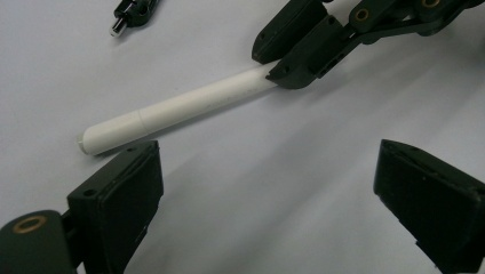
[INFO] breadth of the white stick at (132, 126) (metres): 0.012
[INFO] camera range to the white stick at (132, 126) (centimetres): 11.6
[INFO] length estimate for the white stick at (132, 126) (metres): 0.094
